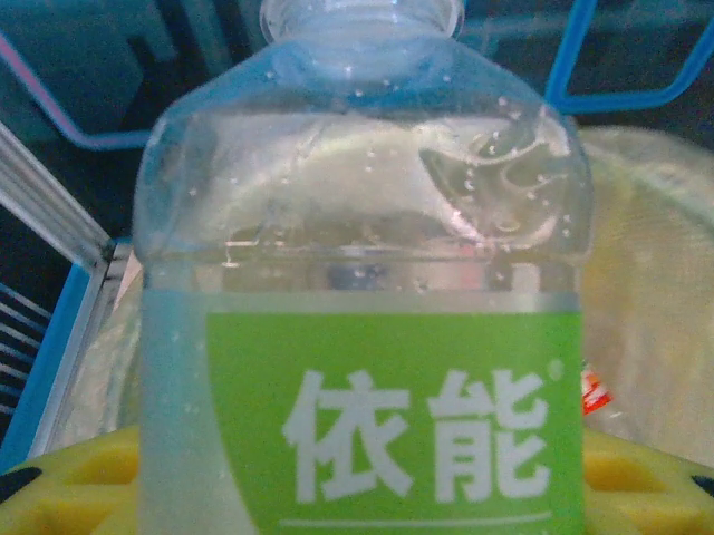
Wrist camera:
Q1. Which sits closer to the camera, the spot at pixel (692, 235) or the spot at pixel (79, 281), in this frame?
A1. the spot at pixel (692, 235)

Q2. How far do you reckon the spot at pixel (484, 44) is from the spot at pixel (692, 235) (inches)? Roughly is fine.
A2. 10 inches

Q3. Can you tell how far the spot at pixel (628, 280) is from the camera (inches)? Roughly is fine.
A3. 9 inches

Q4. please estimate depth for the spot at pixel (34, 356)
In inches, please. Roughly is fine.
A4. 19 inches

